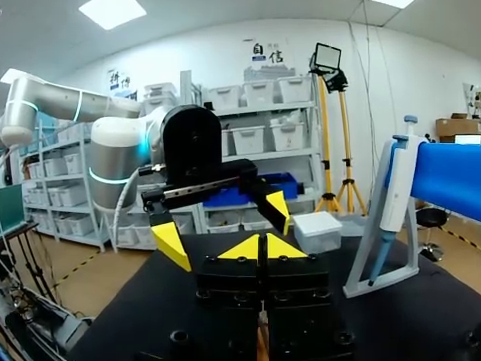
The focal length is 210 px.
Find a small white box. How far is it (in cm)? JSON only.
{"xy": [247, 137], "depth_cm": 182.1}
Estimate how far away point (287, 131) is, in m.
1.798
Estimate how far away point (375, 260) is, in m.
0.395
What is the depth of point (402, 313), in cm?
21.5
